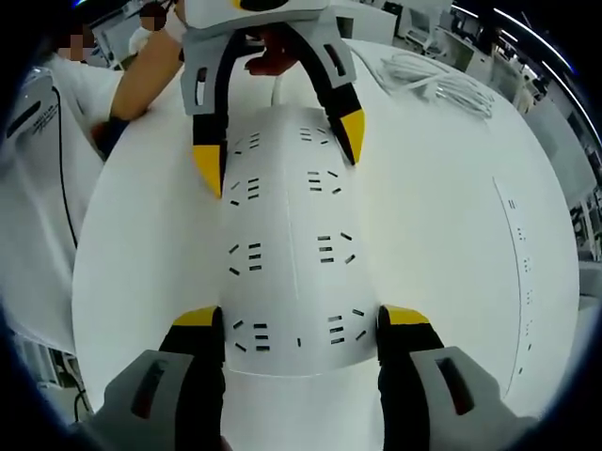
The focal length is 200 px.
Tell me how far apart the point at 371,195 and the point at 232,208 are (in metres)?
0.108

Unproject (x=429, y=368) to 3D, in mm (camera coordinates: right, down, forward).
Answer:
(44, 50, 43)

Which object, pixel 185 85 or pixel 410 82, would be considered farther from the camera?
pixel 410 82

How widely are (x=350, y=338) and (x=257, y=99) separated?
266mm

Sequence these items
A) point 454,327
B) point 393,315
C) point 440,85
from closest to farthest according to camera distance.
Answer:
point 393,315
point 454,327
point 440,85

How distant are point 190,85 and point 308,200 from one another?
11.7cm

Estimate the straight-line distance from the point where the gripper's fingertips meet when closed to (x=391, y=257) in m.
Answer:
0.065

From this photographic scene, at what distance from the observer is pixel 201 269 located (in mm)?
138

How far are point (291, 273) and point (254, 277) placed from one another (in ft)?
0.069

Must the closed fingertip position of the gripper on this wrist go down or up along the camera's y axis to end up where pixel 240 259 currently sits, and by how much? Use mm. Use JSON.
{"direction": "up", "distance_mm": 34}

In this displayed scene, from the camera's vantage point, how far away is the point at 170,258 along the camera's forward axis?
0.464 feet

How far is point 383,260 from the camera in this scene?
0.447ft

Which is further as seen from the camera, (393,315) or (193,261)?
(193,261)

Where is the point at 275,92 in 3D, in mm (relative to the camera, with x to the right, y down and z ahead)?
(-33, -172, 217)

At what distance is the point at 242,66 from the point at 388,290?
39.9cm

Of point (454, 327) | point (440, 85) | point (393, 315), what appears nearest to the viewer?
point (393, 315)

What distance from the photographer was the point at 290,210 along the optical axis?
117 millimetres

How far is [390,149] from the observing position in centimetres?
17.5

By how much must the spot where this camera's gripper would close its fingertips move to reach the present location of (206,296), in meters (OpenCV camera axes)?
(-0.082, -0.001, 0.003)

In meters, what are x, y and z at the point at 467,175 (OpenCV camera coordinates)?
(0.192, -0.057, 0.164)

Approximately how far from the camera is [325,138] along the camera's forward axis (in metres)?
0.147

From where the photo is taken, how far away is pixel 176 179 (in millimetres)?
172

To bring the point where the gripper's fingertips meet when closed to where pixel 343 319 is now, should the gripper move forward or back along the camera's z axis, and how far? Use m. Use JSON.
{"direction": "back", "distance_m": 0.031}

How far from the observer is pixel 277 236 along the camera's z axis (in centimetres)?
11.2

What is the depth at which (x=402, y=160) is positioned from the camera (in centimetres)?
17.0
